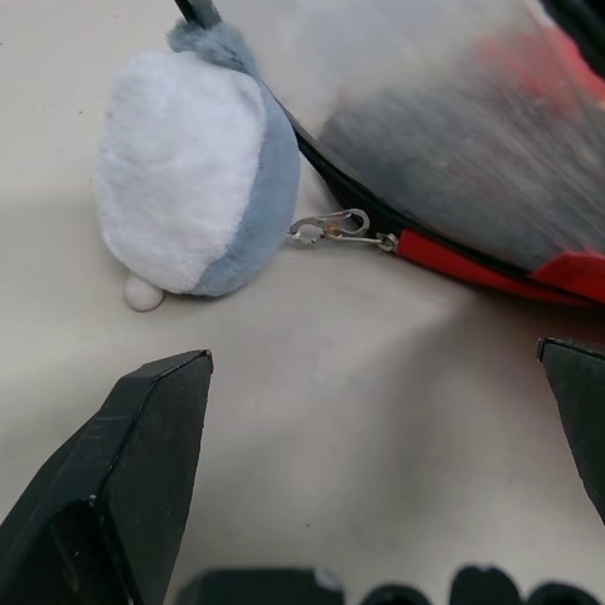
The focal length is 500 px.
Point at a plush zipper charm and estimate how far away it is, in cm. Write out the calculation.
Position in the image: (194, 175)
Opposite edges: (147, 53), (238, 289)
Apparent size = √((238 - 147)² + (289 - 53)²) = 253 px
Real size ≈ 7.7 cm
Depth = focal length × real size / apparent size = 500 × 7.7 / 253 = 15.2 cm
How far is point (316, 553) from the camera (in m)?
0.125
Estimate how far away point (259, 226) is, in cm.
15.5
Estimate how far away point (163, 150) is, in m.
0.139
